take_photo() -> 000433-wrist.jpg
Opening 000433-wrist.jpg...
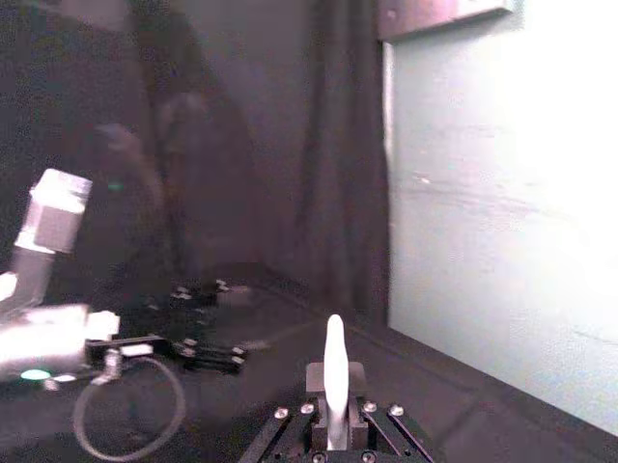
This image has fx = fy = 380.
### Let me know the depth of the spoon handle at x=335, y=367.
14.2 centimetres

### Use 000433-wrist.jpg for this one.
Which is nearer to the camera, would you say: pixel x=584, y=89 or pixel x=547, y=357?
pixel x=584, y=89

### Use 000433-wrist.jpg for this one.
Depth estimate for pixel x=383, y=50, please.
82.6 centimetres

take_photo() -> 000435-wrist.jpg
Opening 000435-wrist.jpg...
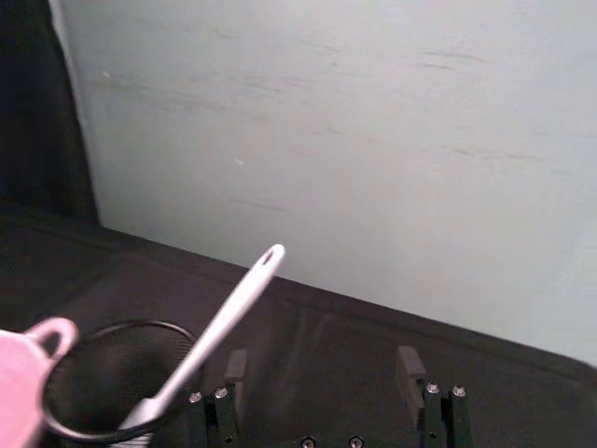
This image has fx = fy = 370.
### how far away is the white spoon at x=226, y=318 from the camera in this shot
20.3 centimetres

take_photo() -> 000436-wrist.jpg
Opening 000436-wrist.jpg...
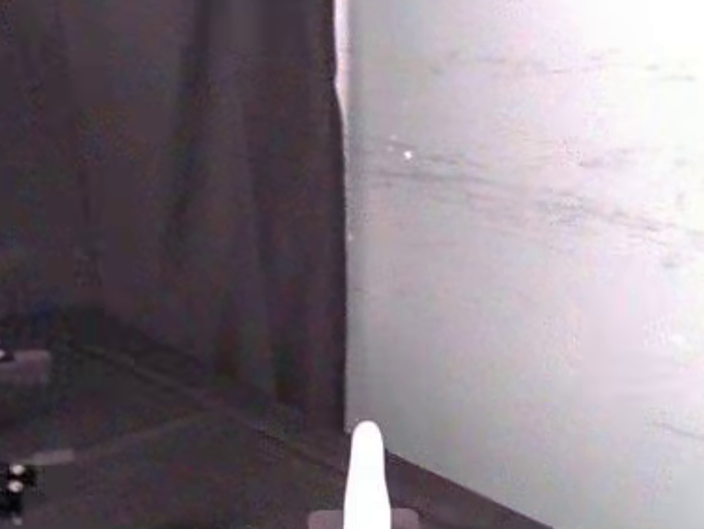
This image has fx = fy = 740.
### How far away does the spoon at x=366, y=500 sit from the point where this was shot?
14.4 centimetres

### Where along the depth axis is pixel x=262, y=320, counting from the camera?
95.0 centimetres

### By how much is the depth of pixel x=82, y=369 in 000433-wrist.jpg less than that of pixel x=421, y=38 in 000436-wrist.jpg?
50.3 centimetres

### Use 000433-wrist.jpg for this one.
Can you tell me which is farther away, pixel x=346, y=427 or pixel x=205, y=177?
pixel x=205, y=177

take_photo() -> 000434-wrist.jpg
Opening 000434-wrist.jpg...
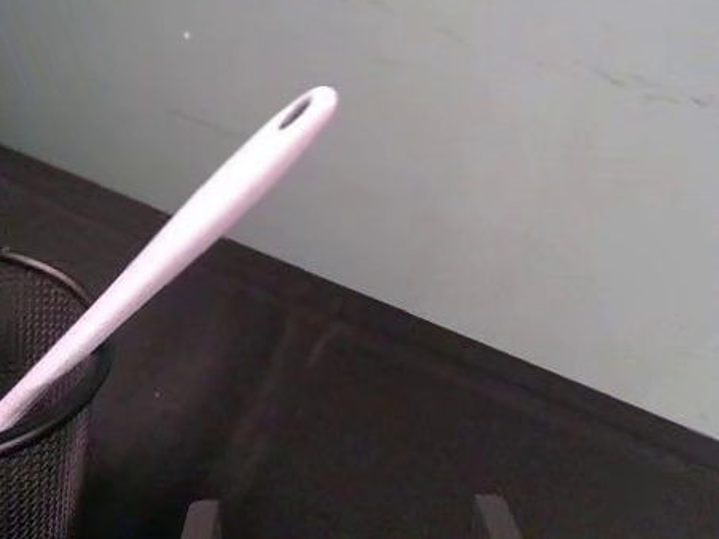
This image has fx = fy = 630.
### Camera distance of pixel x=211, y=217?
14.3 centimetres

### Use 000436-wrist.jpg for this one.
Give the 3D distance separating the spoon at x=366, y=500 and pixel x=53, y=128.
74.9 centimetres

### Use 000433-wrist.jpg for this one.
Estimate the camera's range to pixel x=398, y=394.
42.7 centimetres

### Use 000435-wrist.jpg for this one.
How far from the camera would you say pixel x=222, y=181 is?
81.8 centimetres

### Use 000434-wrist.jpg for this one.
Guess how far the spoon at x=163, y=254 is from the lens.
14.3 centimetres

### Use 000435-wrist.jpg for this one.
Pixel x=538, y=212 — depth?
64.0 centimetres

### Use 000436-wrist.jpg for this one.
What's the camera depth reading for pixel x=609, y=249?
73.3 centimetres

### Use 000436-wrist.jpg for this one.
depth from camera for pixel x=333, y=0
87.6 centimetres

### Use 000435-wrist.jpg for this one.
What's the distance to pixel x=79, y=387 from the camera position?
22.6 centimetres

